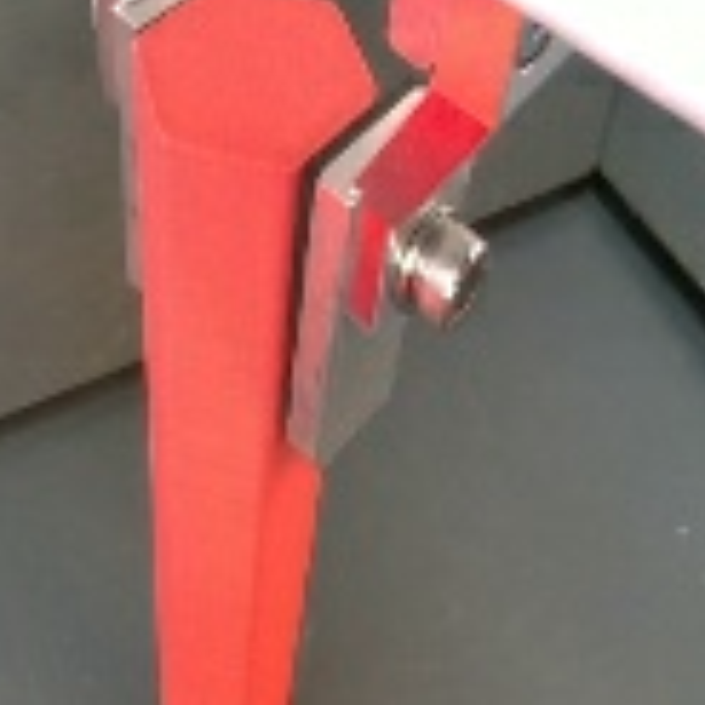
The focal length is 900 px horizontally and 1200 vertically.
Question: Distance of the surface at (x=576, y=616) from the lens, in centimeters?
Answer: Close to 27.0 cm.

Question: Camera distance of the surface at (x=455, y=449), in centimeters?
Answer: Roughly 29.9 cm.

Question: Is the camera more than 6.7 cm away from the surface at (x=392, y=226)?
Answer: yes

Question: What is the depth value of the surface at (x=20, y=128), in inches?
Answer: Maybe 10.7 in.

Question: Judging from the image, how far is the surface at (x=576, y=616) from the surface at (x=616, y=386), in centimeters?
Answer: About 7.5 cm.

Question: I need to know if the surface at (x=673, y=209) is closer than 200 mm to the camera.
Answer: no

